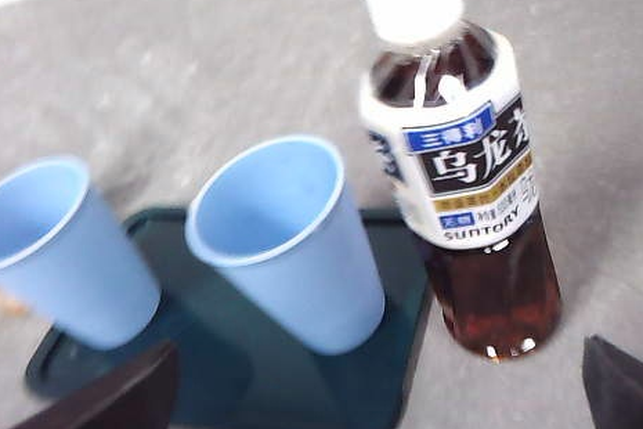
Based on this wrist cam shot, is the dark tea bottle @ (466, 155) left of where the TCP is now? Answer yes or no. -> no
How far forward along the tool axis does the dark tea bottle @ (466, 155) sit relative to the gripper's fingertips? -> approximately 115 millimeters
